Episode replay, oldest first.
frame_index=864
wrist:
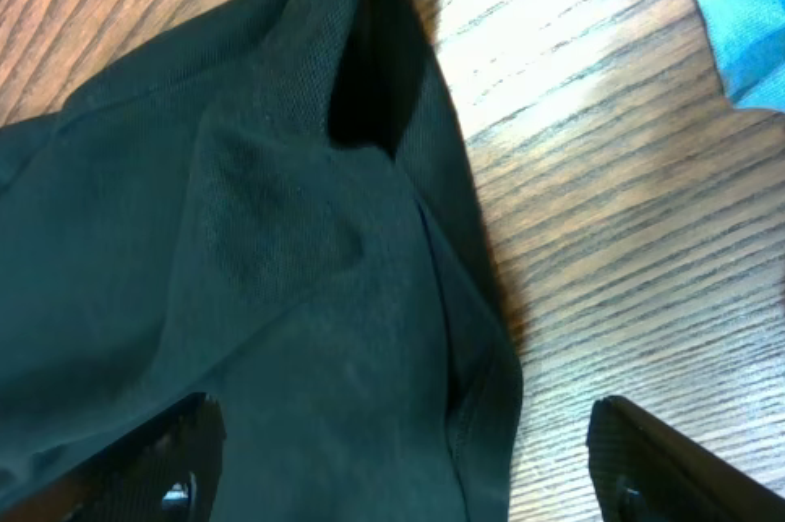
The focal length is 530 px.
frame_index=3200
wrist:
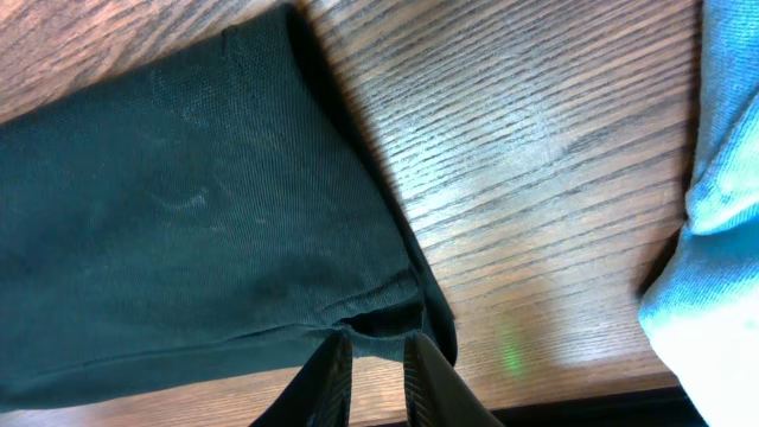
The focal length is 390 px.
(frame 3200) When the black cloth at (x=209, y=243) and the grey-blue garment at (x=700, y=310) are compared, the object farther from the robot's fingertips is the grey-blue garment.
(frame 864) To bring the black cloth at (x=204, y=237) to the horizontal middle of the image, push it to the right.
